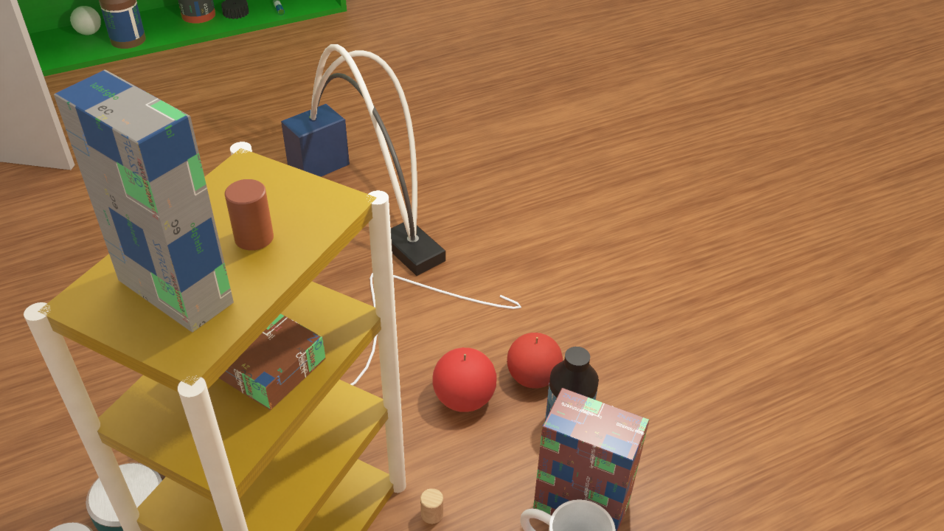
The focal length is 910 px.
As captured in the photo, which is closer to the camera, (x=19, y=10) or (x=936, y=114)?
(x=19, y=10)

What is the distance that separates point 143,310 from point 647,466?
67.2 centimetres

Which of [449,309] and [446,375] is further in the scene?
[449,309]

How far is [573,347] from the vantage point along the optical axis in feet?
3.556

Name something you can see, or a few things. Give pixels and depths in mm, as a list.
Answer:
- cylinder (249, 214): 713 mm

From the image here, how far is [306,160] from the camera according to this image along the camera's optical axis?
1.495 m

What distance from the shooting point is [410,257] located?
53.38 inches

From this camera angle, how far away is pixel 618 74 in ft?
5.882

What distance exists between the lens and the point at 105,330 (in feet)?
2.207

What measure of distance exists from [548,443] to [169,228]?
516 millimetres

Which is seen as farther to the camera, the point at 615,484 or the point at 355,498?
the point at 355,498

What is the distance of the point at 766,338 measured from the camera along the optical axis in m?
1.281

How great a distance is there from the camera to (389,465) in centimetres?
105.6

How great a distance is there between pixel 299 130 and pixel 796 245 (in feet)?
2.666

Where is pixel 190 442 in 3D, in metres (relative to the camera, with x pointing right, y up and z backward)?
(-0.240, -0.151, -0.773)

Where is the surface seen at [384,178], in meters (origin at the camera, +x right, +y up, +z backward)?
(-0.148, 0.148, -1.538)

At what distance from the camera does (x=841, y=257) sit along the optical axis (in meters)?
1.409

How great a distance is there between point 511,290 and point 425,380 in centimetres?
21.1
